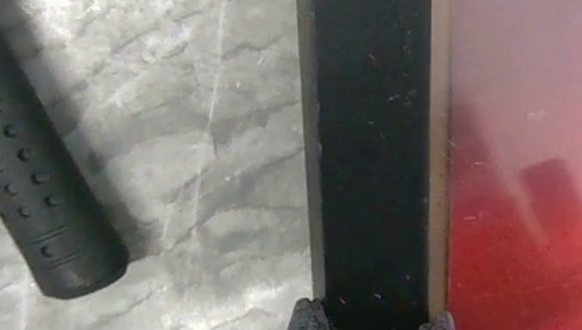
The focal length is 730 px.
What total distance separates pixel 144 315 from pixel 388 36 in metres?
0.106

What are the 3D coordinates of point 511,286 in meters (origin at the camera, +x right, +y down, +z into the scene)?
(0.053, 0.029, 0.169)

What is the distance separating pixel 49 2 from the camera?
0.164 meters

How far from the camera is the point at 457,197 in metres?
0.162

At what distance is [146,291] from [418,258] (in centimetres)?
8.5

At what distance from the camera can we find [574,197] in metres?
0.165

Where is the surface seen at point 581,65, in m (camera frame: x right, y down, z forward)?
(0.065, -0.023, 0.157)

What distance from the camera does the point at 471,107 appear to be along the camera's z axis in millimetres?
158

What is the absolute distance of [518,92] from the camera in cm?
15.7

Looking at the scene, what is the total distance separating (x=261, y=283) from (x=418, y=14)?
95 millimetres

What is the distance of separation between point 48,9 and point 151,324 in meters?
0.075

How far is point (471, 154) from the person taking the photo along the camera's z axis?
0.525 feet

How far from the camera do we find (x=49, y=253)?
16.2cm

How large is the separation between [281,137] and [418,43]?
0.225 ft

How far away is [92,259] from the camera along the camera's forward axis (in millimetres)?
164

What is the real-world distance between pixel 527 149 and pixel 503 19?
1.16 inches

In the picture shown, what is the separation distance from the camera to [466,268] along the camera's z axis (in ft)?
0.547

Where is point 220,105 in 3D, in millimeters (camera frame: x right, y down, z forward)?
(-15, -13, 171)
